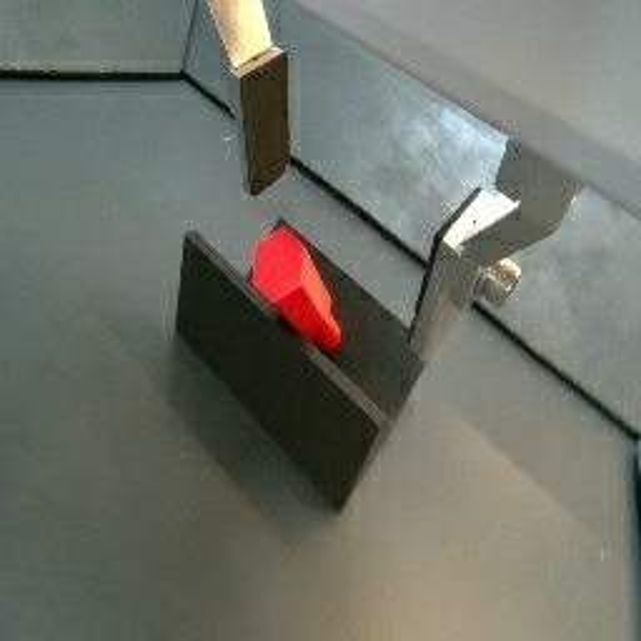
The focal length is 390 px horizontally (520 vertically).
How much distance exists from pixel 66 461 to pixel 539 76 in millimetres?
184

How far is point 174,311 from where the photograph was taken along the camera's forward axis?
0.768 ft

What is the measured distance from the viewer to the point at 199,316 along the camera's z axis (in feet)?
0.684

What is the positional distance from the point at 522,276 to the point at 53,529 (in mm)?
364

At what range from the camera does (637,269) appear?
33.3cm

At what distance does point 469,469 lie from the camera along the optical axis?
23.3 centimetres

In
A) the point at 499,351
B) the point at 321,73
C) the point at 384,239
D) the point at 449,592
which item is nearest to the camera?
the point at 449,592

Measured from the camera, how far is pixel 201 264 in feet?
0.643

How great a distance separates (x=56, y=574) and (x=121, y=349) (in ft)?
0.292

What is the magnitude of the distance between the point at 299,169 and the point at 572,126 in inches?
15.25

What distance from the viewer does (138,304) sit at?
0.750 feet

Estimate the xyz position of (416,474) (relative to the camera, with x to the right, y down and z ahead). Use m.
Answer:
(0.058, 0.063, 0.217)

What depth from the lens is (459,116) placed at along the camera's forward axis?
0.397m

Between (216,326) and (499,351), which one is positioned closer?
(216,326)

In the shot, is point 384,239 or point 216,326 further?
point 384,239

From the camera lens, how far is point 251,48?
0.449 feet

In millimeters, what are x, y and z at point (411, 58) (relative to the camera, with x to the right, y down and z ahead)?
(19, -38, 75)

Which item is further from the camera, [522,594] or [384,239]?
[384,239]

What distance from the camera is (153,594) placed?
0.465 ft

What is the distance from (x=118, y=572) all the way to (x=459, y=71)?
15.9 centimetres

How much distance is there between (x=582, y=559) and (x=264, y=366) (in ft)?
0.640

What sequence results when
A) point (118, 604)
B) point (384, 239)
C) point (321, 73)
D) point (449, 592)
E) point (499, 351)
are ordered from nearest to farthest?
point (118, 604)
point (449, 592)
point (499, 351)
point (384, 239)
point (321, 73)

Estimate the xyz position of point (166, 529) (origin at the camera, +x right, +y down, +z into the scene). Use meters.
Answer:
(-0.059, 0.062, 0.157)
